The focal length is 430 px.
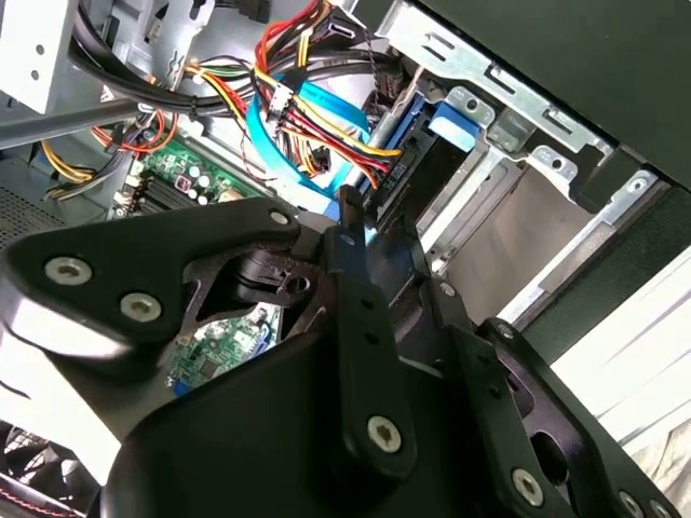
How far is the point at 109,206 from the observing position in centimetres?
35.7

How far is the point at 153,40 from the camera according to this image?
24.4 cm

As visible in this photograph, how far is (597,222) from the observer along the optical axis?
0.144m

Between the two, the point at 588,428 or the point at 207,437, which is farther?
the point at 588,428

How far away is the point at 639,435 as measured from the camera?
38.2 cm

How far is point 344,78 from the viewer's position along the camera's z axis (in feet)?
0.923

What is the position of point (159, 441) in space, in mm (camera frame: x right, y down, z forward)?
(-25, 25, 58)

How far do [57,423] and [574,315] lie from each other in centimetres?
15.4

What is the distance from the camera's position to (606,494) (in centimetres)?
7.7

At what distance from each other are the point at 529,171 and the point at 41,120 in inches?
11.08

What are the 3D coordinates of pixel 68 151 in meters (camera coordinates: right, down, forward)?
(-0.222, -0.085, 0.341)

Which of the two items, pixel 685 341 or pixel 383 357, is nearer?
pixel 383 357

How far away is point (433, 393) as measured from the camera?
0.087m

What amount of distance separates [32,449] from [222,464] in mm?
355

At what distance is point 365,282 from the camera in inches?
4.01

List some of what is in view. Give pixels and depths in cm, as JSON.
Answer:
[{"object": "disk", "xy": [449, 130], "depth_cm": 14.3}]

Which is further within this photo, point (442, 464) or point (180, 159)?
point (180, 159)

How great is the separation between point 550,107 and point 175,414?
130mm
